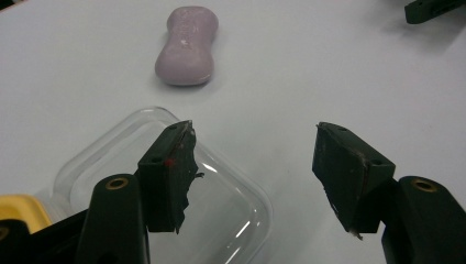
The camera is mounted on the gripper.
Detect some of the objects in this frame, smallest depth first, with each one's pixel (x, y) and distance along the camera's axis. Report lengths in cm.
yellow plastic object: [26, 208], 13.1 cm
clear plastic container: [228, 219], 15.7 cm
pink soap bar: [186, 58], 19.6 cm

